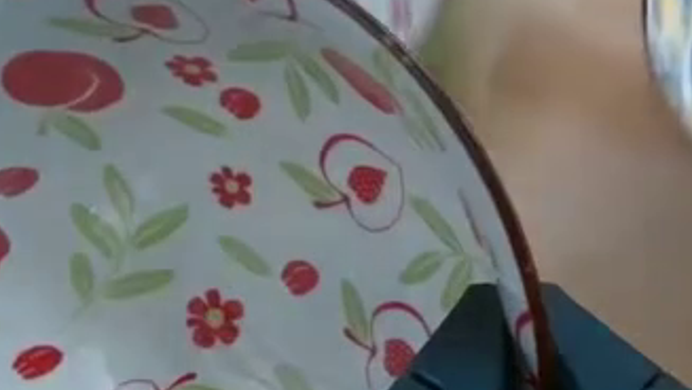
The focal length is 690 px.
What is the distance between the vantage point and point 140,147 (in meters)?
0.146

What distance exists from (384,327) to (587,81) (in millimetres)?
164

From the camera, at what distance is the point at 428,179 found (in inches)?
4.60

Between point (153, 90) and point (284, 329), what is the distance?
0.178 ft

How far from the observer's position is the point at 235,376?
0.152 meters

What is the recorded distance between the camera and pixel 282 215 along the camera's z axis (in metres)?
0.141

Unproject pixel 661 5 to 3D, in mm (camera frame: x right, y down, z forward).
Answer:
(94, -57, 193)

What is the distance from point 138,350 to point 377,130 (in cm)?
7.7

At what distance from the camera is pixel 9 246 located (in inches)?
6.08

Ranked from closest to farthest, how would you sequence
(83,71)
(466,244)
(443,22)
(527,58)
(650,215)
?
(466,244), (83,71), (650,215), (527,58), (443,22)

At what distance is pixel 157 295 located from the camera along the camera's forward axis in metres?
0.156

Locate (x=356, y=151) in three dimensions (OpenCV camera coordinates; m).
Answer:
(0.002, -0.008, 0.125)

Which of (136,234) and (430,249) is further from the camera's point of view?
(136,234)

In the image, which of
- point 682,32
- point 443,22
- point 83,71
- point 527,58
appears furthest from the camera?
point 443,22

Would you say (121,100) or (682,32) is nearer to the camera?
(121,100)

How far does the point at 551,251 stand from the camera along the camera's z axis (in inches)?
9.92

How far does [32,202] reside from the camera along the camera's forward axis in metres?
0.153

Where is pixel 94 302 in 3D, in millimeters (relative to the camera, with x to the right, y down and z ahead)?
(-53, 23, 158)

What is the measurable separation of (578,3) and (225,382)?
0.652ft

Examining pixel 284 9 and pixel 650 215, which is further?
pixel 650 215

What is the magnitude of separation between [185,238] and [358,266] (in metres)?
0.040

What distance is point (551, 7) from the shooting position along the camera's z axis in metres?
0.269

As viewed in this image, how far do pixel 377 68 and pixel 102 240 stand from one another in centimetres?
8.2
